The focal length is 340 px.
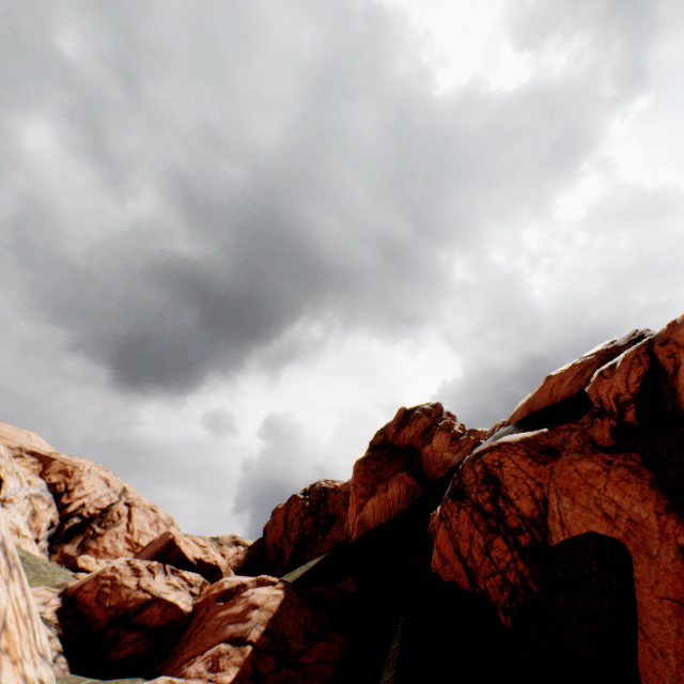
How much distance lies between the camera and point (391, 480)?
25.6 metres

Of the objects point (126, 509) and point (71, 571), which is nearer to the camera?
point (71, 571)

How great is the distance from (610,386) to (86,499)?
67.7m

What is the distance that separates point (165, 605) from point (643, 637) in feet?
63.8

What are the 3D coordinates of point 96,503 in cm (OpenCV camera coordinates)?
(-3909, 2580, 5450)

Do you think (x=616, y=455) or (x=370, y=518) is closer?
(x=616, y=455)

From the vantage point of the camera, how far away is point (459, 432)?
78.1ft

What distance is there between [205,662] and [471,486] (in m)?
11.8

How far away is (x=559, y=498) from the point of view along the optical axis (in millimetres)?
9273

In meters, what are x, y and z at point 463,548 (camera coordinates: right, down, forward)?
(3.87, 6.59, 10.91)

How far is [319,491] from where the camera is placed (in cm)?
4597

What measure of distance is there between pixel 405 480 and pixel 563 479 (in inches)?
671

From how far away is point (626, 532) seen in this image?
741 cm

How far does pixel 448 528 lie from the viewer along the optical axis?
12.1 meters

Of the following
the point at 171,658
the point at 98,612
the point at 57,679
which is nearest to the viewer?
the point at 57,679

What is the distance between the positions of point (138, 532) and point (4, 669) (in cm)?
7095

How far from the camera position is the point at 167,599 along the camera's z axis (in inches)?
682

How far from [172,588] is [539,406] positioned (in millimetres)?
20826

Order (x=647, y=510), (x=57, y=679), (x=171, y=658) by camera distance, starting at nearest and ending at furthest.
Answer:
(x=647, y=510)
(x=57, y=679)
(x=171, y=658)

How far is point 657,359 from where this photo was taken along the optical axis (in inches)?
351

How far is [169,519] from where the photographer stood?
66.2m

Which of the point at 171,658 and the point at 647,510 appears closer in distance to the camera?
the point at 647,510

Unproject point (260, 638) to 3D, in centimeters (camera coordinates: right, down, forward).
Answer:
(-323, 1173, 1352)
